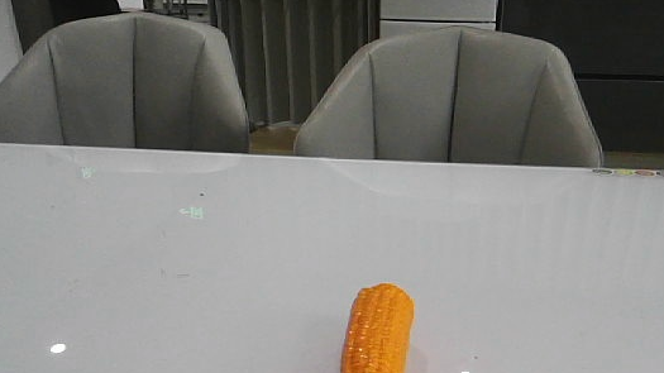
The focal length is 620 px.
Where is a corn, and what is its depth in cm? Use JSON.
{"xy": [380, 336], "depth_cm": 41.0}
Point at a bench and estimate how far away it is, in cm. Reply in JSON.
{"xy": [165, 354], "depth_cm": 45.8}
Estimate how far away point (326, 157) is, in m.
1.005
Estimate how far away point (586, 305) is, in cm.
53.3
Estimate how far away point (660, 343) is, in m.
0.481
